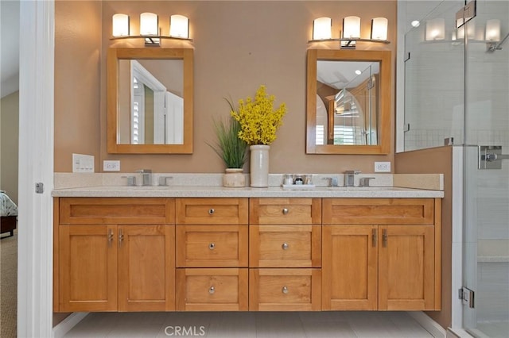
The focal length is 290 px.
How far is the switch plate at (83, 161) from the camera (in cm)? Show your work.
Edge pixels: (72, 163), (94, 163)
Physical size ≈ 15.1 cm
Size in pixels = 94 - 72 = 22 px
Distance from the camera = focal length · physical size / size in pixels = 290 · 15.1 / 22 = 199.0 cm
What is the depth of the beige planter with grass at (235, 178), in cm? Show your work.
Edge pixels: (222, 178), (245, 178)
Physical size ≈ 16.4 cm
Size in pixels = 245 - 222 = 23 px
Distance from the camera = focal length · physical size / size in pixels = 290 · 16.4 / 23 = 206.8 cm
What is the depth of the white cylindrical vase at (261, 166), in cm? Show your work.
Edge pixels: (259, 144), (259, 187)
Physical size ≈ 30.9 cm
Size in pixels = 187 - 144 = 43 px
Distance from the camera = focal length · physical size / size in pixels = 290 · 30.9 / 43 = 208.4 cm
